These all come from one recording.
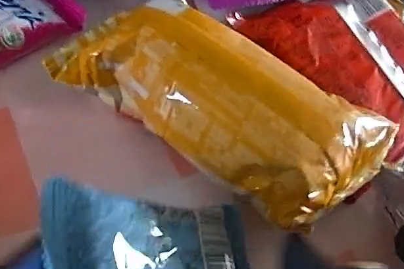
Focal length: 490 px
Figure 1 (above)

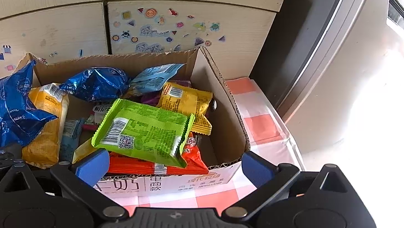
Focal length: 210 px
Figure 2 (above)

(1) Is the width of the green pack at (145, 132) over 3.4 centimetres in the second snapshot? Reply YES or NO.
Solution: YES
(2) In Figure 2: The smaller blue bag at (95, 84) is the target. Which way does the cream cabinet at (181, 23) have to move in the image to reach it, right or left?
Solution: Left
